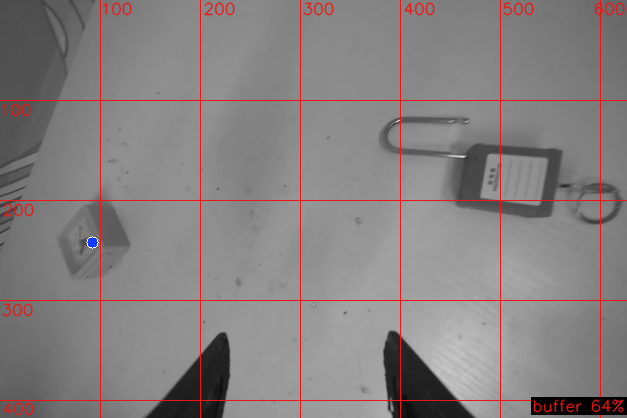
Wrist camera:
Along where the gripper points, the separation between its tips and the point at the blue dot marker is 15.9 centimeters.
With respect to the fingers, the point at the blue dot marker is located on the left.
